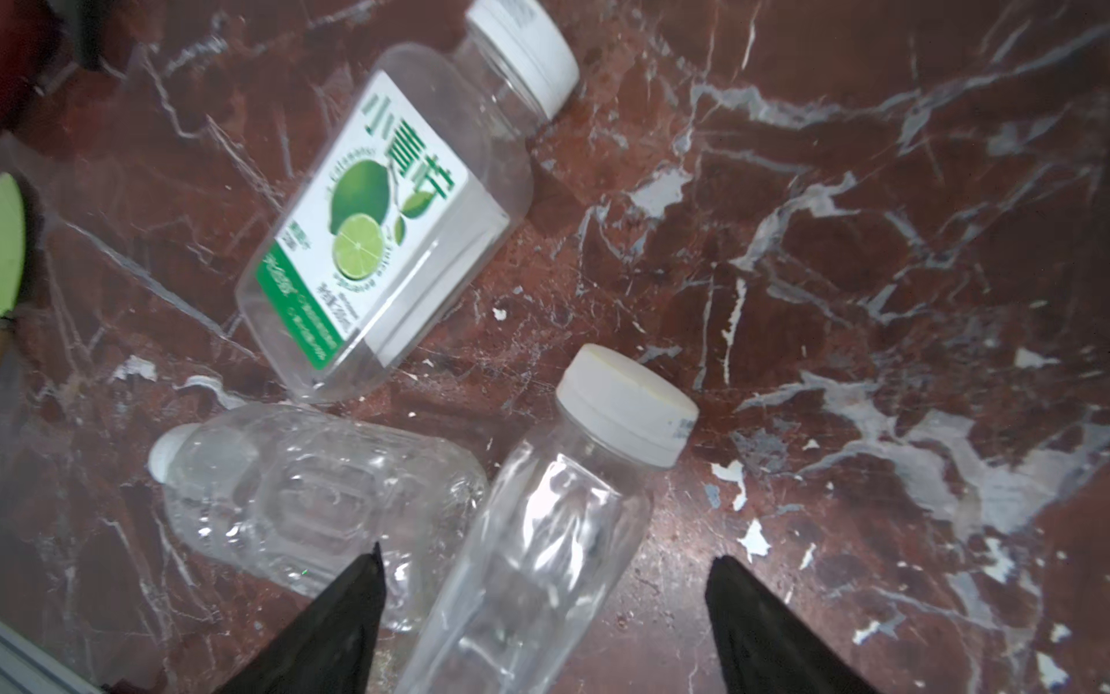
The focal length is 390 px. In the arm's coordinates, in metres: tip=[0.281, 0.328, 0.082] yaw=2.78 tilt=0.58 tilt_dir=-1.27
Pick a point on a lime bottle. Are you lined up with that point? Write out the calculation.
Lime bottle: pixel (410, 203)
Going straight down, the gripper lands at: (548, 554)
Error right in the image ≈ -0.056 m
Error up in the image ≈ 0.097 m
Image right, in the arm's axes = (cos(yaw), sin(yaw)) = (cos(2.78), sin(2.78)) = (-0.935, 0.354)
Image up, in the arm's axes = (-sin(yaw), cos(yaw)) = (-0.354, -0.935)
Move = error right * image right + error up * image up = -0.056 * (-0.935, 0.354) + 0.097 * (-0.354, -0.935) = (0.018, -0.111) m
Goal = tip + move = (0.281, 0.328) + (0.018, -0.111) = (0.299, 0.217) m
Distance to move = sqrt(0.018^2 + (-0.111)^2) = 0.112 m
Lined up (within 0.02 m)? 0.112 >= 0.02, so no
